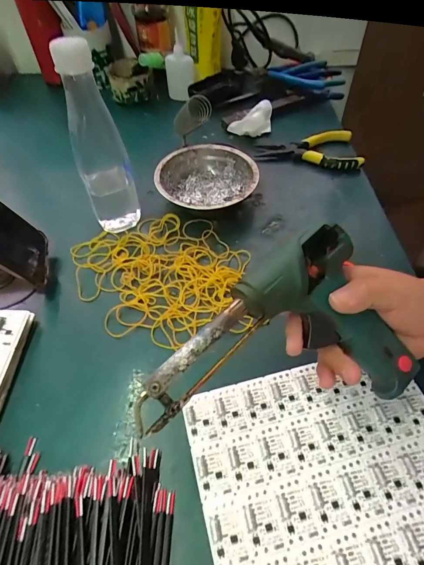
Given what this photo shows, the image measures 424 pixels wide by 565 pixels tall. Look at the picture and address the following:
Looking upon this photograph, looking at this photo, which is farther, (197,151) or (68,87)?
(197,151)

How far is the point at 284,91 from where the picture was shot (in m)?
0.504

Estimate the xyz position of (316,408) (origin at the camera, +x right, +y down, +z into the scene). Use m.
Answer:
(0.088, 0.107, 0.287)

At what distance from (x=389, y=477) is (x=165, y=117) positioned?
22.60 inches

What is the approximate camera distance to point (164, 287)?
0.359m

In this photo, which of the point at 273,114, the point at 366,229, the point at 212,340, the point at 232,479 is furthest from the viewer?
the point at 273,114

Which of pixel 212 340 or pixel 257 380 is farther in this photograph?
pixel 257 380

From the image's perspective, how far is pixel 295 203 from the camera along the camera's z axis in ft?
1.397

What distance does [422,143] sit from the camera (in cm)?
76.0

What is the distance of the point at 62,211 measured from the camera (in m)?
0.798

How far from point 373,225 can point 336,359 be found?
230 mm

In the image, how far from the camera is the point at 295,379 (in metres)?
0.302

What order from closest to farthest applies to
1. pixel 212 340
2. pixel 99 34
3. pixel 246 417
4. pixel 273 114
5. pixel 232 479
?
pixel 212 340, pixel 232 479, pixel 246 417, pixel 273 114, pixel 99 34

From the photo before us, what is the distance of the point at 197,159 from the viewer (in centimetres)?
45.2

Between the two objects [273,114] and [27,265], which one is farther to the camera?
[273,114]

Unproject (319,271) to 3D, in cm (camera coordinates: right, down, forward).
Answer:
(7.9, -0.8, 25.0)

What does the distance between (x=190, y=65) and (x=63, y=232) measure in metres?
0.499

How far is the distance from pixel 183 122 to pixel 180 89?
7.37 inches

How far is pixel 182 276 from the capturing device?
0.370 m

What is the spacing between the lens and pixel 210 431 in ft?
0.914

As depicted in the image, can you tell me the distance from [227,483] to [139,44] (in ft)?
2.227

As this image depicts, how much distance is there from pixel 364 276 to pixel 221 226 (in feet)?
0.689

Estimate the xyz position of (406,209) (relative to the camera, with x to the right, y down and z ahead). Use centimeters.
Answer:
(47.5, -17.9, 82.7)
